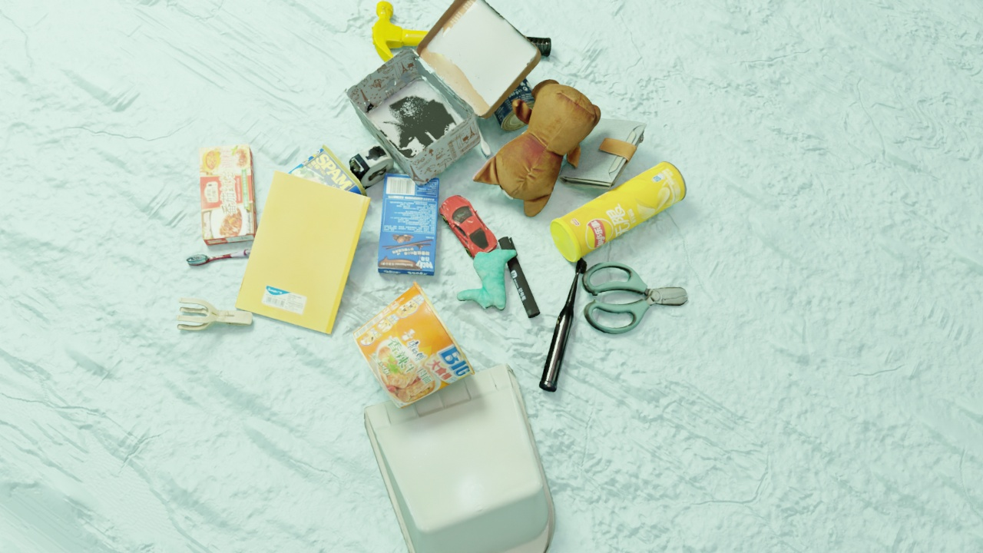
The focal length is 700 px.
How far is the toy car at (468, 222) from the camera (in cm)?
106.8
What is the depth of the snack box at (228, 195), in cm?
105.6
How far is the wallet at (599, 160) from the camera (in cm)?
111.1
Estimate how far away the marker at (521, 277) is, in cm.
106.1
